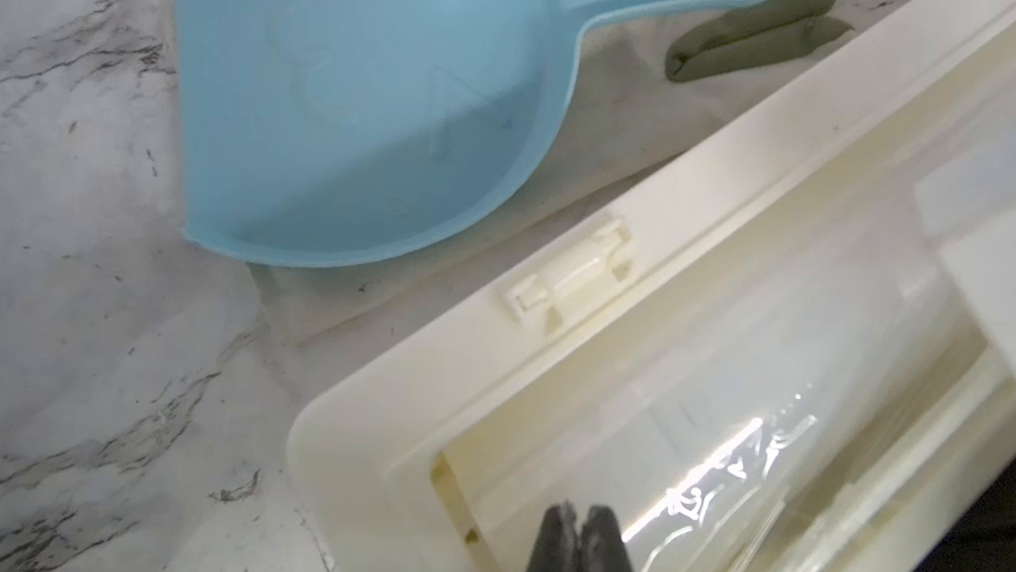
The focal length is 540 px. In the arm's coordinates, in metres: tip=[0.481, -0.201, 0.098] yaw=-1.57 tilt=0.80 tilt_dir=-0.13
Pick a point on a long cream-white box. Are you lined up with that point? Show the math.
Long cream-white box: pixel (542, 363)
Spot straight below the gripper: (570, 527)
Error right in the picture ~ -0.005 m
Error up in the picture ~ 0.026 m
Picture right, in the arm's axes = (cos(yaw), sin(yaw)) = (cos(-1.57), sin(-1.57)) = (0.001, -1.000)
Picture up, in the arm's axes = (-sin(yaw), cos(yaw)) = (1.000, 0.001)
Move = error right * picture right + error up * picture up = -0.005 * (0.001, -1.000) + 0.026 * (1.000, 0.001) = (0.026, 0.005) m
New position = tip + move = (0.481, -0.201) + (0.026, 0.005) = (0.507, -0.196) m
Distance to move = sqrt(0.026**2 + 0.005**2) = 0.026 m
Lined up (within 0.02 m)? 0.026 >= 0.02, so no
